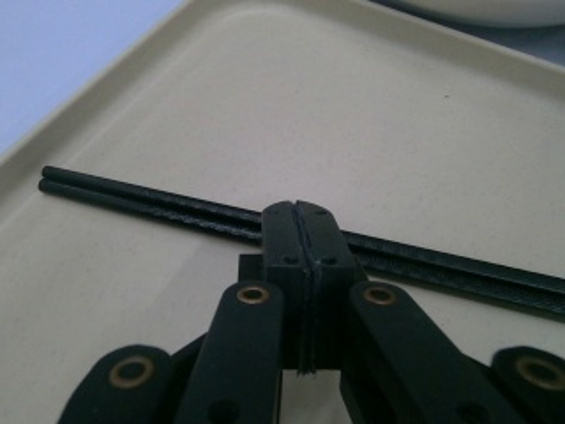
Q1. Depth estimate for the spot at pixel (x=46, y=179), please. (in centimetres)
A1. 11.9

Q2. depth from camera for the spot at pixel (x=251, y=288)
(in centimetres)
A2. 6.7

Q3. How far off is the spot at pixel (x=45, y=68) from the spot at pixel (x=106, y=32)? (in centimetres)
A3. 3.0

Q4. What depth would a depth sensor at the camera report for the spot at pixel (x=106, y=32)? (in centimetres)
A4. 16.0

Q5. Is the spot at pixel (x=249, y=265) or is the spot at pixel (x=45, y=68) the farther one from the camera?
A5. spot at pixel (x=45, y=68)

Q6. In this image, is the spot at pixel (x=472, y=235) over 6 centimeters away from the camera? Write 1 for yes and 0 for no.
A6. 1

